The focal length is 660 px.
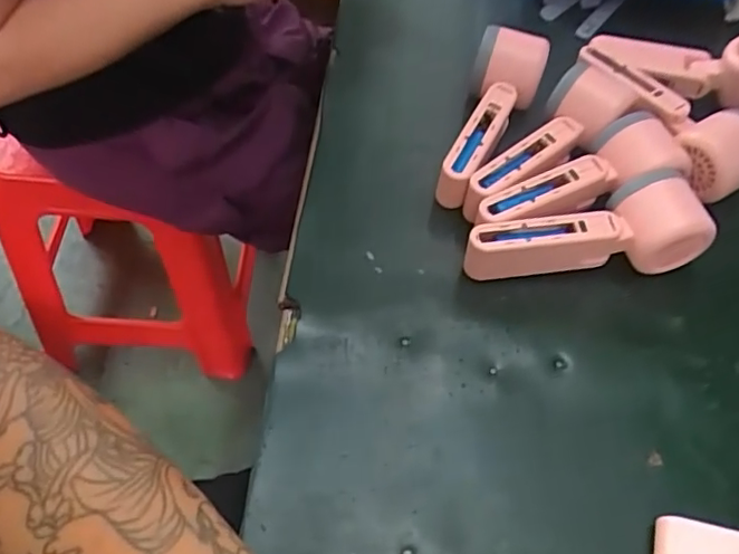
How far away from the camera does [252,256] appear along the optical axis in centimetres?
104.7

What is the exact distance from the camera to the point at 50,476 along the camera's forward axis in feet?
0.973

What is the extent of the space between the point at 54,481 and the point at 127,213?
1.918 feet

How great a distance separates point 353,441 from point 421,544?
72 mm

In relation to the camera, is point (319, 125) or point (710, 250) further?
point (319, 125)

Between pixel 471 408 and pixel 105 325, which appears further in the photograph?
pixel 105 325

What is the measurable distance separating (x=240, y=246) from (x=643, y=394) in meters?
0.705

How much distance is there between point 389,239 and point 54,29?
29.1cm

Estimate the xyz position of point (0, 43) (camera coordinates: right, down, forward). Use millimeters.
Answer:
(-275, -174, 491)

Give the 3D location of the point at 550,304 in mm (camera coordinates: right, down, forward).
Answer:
(126, 19, 458)

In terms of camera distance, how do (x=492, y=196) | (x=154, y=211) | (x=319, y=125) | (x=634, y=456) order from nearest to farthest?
(x=634, y=456) < (x=492, y=196) < (x=319, y=125) < (x=154, y=211)

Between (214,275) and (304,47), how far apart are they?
1.300 feet

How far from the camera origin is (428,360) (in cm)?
43.4

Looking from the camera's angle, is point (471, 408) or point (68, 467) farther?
point (471, 408)

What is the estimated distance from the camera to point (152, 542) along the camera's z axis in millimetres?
289

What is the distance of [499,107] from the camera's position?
19.36 inches

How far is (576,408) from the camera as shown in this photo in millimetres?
425

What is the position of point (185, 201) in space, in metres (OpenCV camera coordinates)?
(-0.223, -0.091, 0.798)

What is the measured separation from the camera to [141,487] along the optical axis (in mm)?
304

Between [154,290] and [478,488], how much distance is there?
38.95 inches

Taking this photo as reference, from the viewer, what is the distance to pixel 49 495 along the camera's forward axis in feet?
0.963

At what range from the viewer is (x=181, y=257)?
0.981 meters

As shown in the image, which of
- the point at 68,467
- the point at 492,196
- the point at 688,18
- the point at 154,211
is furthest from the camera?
the point at 154,211
